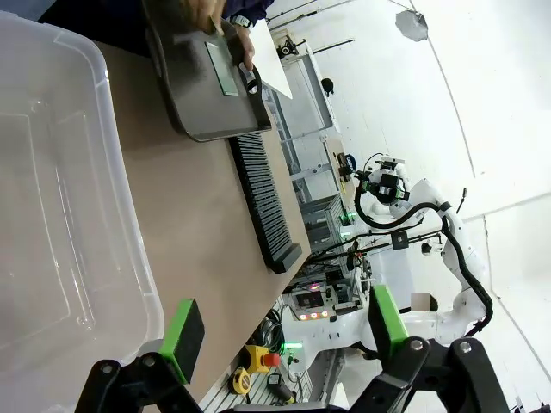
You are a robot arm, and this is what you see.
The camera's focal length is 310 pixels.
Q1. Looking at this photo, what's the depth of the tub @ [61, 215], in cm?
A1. 30cm.

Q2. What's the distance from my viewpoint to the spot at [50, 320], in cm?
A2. 25cm.

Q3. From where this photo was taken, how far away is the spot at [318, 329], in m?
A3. 0.98m.

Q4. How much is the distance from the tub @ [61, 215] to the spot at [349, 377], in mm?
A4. 4185mm.

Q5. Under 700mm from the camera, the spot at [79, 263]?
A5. Yes.

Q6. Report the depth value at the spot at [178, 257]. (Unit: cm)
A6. 48cm.

